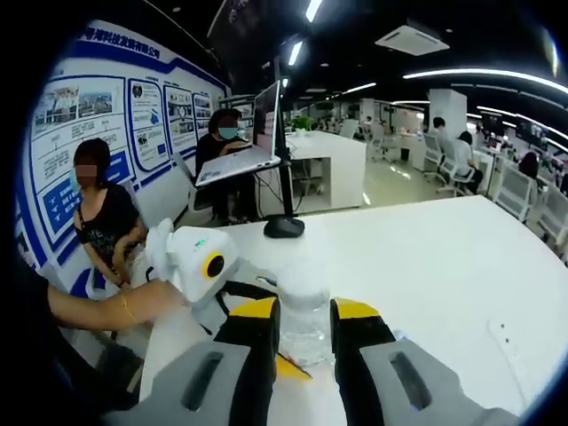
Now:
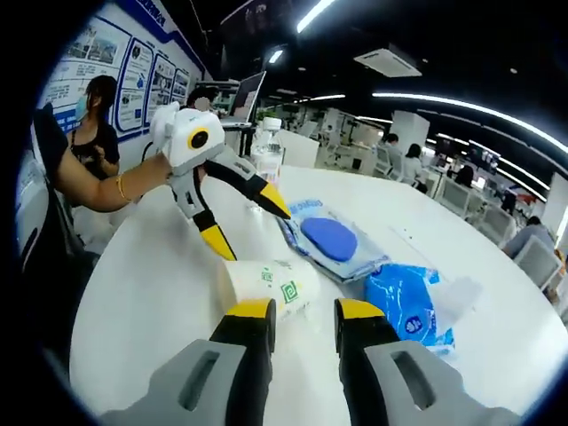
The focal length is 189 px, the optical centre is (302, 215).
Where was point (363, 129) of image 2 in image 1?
[401, 113]
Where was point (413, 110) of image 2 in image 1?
[447, 86]
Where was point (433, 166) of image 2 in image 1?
[484, 147]
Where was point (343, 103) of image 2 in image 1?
[375, 91]
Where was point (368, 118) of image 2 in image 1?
[404, 102]
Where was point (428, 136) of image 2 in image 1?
[468, 110]
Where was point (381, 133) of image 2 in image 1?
[420, 115]
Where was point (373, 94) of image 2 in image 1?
[403, 76]
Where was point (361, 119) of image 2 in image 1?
[397, 104]
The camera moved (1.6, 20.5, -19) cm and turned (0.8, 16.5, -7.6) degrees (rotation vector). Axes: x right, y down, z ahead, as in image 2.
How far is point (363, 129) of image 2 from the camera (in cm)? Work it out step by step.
Same point in image 1: (401, 113)
Lens distortion: too large to triangulate
Depth ≈ 497.6 cm
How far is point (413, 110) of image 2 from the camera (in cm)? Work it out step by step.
Same point in image 1: (447, 86)
Lens distortion: too large to triangulate
Depth ≈ 437.9 cm
